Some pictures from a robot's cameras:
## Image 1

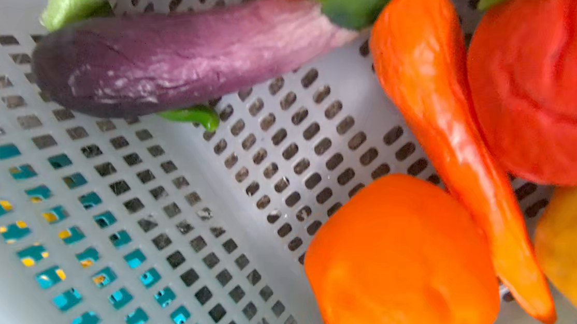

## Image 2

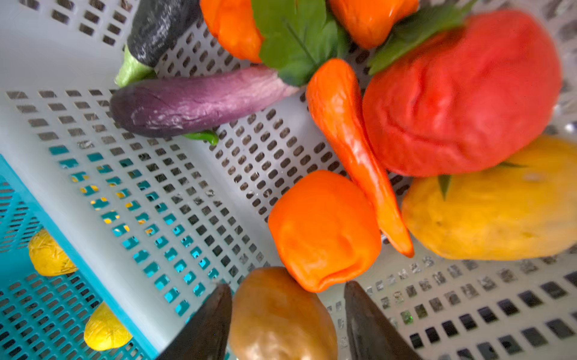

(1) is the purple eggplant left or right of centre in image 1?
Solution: left
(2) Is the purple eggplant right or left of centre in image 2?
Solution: left
